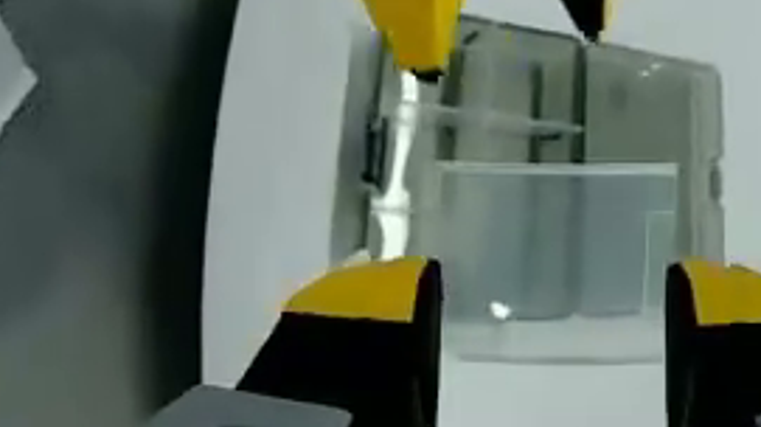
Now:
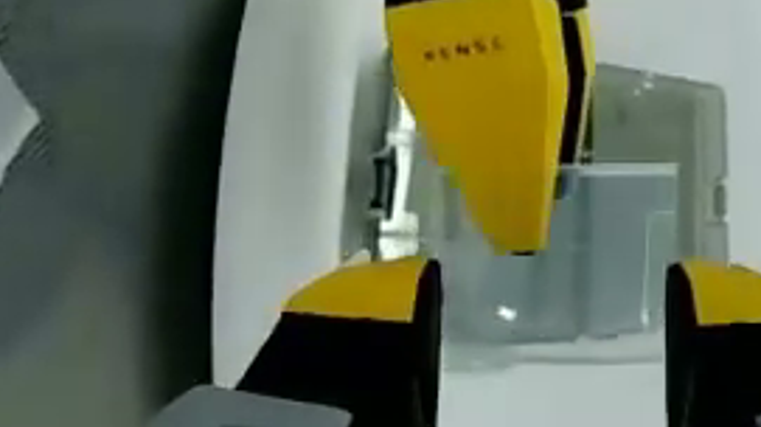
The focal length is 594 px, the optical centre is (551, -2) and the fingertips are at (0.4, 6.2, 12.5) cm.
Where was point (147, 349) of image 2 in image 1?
[142, 343]
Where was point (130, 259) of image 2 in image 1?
[126, 250]
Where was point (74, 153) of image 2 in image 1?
[72, 132]
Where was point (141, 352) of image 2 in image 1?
[137, 345]
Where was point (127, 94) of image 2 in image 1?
[125, 71]
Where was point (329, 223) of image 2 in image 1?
[321, 206]
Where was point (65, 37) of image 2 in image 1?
[66, 5]
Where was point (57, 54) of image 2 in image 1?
[58, 26]
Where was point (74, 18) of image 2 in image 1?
out of view
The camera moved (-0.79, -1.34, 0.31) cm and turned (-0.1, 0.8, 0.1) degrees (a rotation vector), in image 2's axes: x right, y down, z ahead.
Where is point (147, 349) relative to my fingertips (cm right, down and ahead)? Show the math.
In image 1: (142, 343)
Lens distortion: too large to triangulate
Estimated depth ≈ 20.9 cm
Right of the camera ≈ -20.4 cm
Down from the camera ≈ 17.8 cm
Offset = (right, down, depth) - fingertips = (-20.4, 17.8, 20.9) - (0.4, 6.2, 12.5) = (-20.8, 11.6, 8.4) cm
Between the fingers? no
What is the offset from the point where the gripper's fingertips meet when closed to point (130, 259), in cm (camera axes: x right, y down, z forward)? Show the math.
In image 1: (126, 250)
Lens distortion: too large to triangulate
Estimated depth ≈ 21.5 cm
Right of the camera ≈ -20.5 cm
Down from the camera ≈ 12.7 cm
Offset = (right, down, depth) - fingertips = (-20.5, 12.7, 21.5) - (0.4, 6.2, 12.5) = (-20.9, 6.5, 9.0) cm
Between the fingers? no
